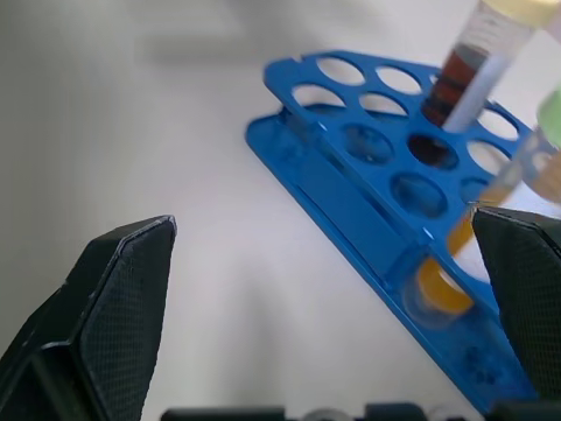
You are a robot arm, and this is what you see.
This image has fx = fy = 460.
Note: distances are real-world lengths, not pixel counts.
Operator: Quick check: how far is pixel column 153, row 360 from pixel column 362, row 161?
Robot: I'd say 142 millimeters.
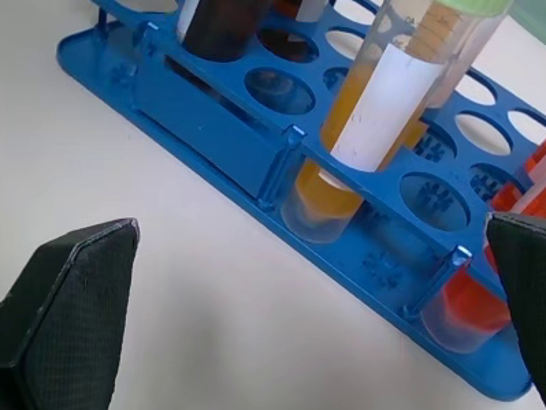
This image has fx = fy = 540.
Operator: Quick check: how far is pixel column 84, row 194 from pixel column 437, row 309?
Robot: I'd say 135 millimeters.
